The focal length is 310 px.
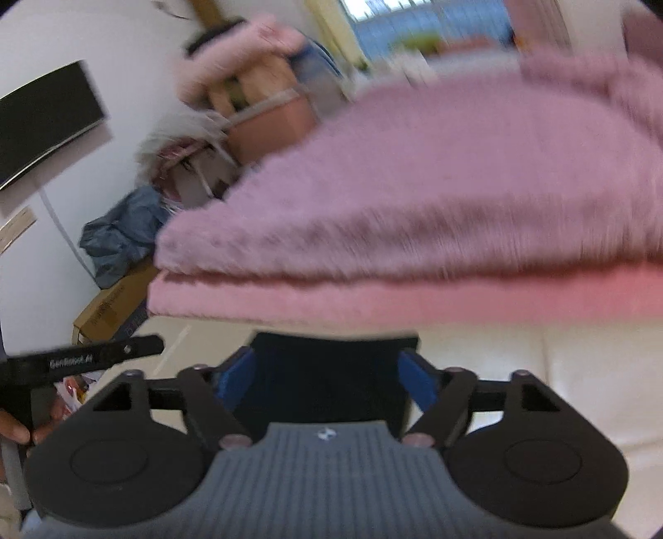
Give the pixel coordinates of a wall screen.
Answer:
(45,120)

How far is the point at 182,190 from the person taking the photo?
5.353 feet

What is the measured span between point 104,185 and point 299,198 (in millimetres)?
1358

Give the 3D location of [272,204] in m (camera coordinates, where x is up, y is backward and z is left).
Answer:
(0.142, -0.582, 0.111)

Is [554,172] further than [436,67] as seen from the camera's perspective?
No

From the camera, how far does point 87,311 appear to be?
1047 millimetres

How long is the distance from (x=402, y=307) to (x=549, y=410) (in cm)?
32.5

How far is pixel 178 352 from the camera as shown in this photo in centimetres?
51.7

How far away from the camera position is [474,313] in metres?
0.34

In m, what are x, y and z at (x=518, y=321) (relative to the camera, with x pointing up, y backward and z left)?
(-0.049, -0.303, -0.214)

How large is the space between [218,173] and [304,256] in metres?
1.60

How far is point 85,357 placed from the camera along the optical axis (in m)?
0.15

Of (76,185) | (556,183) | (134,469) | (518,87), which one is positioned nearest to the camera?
(134,469)

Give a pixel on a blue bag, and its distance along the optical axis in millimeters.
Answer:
[120, 231], 1142 millimeters

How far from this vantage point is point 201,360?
47.7 cm

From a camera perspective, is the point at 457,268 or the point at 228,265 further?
the point at 228,265

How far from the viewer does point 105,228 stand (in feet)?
3.46

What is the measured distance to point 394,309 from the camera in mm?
394

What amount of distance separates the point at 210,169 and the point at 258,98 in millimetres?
524
